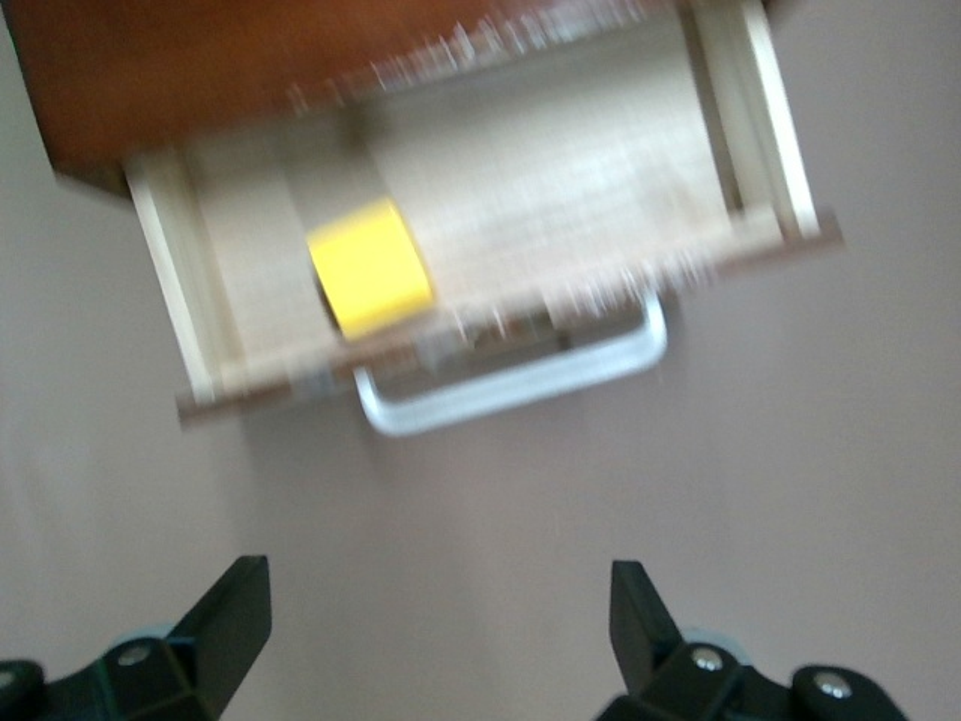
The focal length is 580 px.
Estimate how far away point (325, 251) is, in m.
0.292
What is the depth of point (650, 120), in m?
0.335
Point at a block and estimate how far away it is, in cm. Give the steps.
Pixel: (370, 266)
Edges: (321, 291), (416, 249)
Span in the image = sqrt((416 - 321)^2 + (291 - 249)^2) = 104 px
Physical span: about 5.2 cm
Depth = focal length * physical span / span in the image = 580 * 5.2 / 104 = 29.0 cm
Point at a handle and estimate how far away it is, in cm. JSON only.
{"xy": [518, 382], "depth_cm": 38.5}
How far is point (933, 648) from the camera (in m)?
0.464
